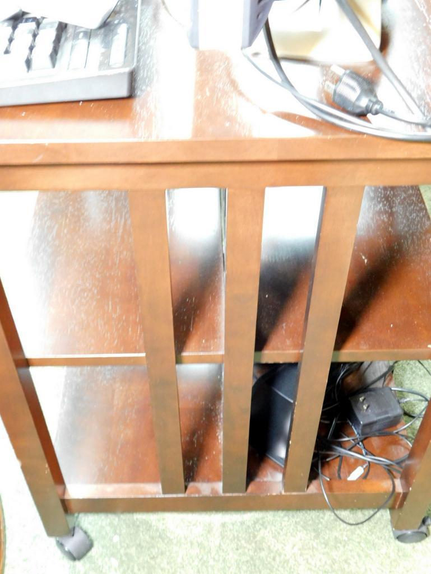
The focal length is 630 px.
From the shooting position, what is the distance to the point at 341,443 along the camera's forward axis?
915mm

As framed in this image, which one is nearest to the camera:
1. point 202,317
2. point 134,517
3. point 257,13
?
point 257,13

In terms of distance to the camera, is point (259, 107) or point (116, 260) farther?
point (116, 260)

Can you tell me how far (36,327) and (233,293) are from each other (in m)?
0.24

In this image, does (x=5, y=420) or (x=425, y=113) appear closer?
(x=425, y=113)

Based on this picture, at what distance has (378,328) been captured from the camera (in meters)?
0.67

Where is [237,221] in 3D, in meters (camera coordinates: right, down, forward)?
(0.02, -0.05, 0.52)

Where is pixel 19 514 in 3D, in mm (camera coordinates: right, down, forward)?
(-286, 333, 926)

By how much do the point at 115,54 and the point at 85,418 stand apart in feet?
2.00

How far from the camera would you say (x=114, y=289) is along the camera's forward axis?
70cm

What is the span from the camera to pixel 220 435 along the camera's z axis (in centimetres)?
92

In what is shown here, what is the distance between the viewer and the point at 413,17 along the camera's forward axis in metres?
0.57

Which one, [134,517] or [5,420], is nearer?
[5,420]

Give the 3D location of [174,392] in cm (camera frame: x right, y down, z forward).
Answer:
(-4, 11, 68)

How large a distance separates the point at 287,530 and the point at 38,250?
0.53 m

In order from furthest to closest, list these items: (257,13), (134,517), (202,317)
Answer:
(134,517), (202,317), (257,13)

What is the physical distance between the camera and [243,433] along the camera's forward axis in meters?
0.75

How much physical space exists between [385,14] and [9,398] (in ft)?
1.72

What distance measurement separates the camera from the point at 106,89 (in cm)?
47

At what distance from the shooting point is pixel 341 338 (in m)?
0.67

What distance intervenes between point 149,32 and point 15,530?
71 centimetres

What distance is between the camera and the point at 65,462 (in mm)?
890

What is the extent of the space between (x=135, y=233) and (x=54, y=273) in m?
0.24
